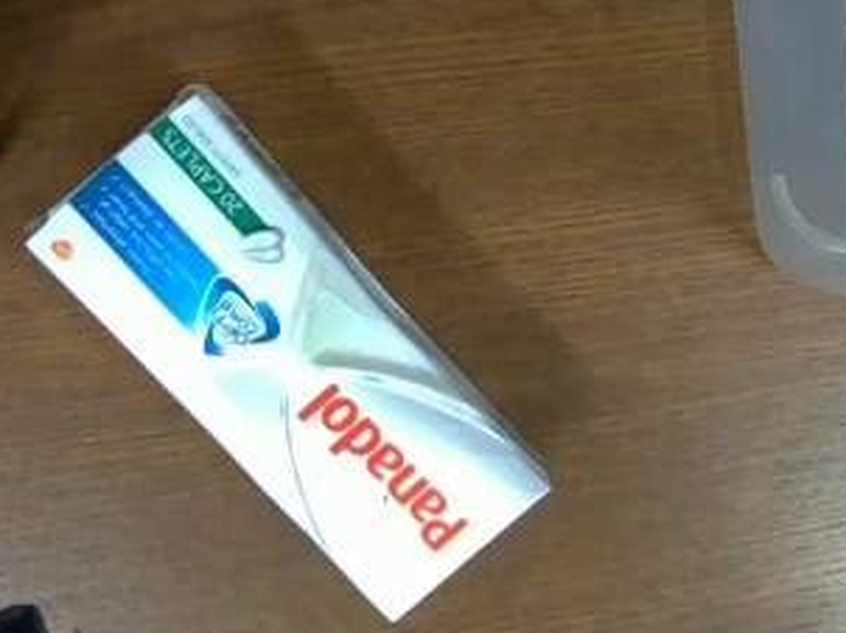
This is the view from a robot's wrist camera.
At a 10 cm opening, is the white cardboard Panadol box located at [203, 259] too wide for the gripper fingers? Reply YES or NO.
NO
camera fixed. does the white cardboard Panadol box located at [203, 259] move left or right to get centred horizontally?
Right
